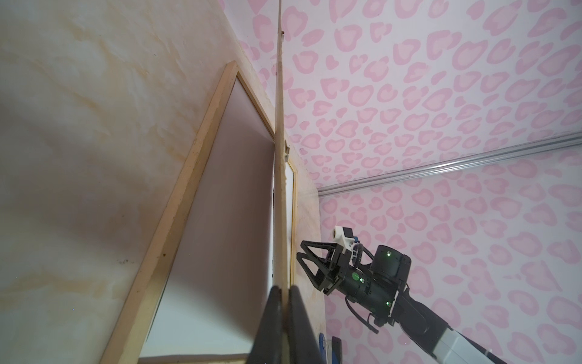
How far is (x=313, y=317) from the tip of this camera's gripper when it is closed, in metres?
0.567

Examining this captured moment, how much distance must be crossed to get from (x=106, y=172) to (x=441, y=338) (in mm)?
501

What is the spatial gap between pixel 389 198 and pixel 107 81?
907 mm

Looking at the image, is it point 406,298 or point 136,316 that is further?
point 406,298

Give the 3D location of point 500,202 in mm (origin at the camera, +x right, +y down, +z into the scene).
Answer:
(735, 65, 689)

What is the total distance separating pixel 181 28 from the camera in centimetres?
29.8

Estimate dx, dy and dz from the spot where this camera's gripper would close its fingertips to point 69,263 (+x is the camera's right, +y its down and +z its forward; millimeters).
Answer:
(-149, 2, 48)

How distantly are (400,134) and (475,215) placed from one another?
1.192 feet

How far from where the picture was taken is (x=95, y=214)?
0.529 ft

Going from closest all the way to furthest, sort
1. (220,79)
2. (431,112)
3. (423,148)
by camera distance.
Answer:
(220,79)
(431,112)
(423,148)

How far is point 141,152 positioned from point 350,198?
844mm

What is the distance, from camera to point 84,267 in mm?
149

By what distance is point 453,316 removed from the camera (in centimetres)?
60.5

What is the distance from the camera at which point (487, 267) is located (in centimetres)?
62.5

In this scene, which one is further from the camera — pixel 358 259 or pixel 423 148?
pixel 423 148

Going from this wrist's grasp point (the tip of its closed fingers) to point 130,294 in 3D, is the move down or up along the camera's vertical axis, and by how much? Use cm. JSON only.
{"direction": "down", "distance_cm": 3.8}

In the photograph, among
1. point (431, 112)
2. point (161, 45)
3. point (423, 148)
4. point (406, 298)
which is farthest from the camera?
point (423, 148)

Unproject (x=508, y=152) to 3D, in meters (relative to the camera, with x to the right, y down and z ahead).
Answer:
(0.808, -0.100, 0.731)

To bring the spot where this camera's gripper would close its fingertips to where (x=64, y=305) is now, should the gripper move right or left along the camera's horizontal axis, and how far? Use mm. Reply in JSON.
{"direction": "left", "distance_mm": 146}

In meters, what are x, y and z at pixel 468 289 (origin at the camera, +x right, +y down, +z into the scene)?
(0.565, 0.306, 0.619)

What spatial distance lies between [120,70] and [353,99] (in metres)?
0.573

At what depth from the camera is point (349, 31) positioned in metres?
0.482

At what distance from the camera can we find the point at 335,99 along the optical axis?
2.029 feet

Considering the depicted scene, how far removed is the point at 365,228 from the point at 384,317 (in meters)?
0.464

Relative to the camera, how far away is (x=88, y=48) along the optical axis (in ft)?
0.589

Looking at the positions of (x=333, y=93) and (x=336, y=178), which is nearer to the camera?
(x=333, y=93)

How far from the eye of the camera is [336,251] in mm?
423
